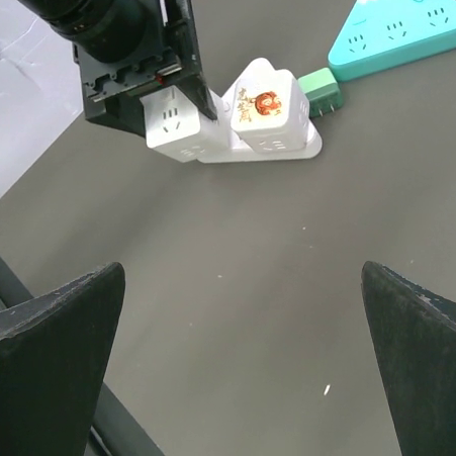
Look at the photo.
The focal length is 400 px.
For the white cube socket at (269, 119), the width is 7 cm.
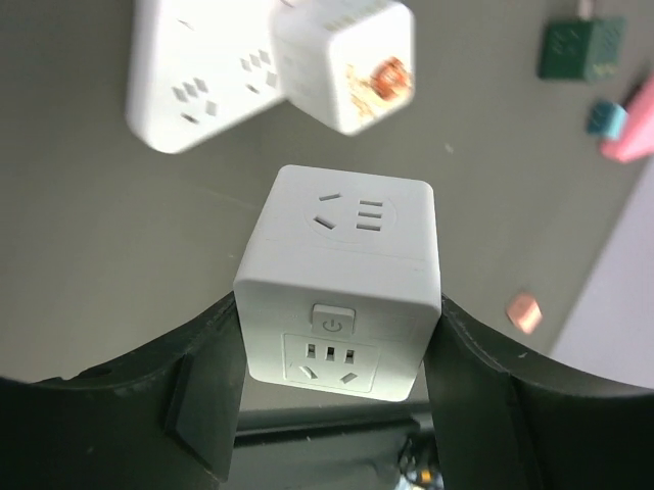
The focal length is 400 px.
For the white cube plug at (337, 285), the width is 6 cm.
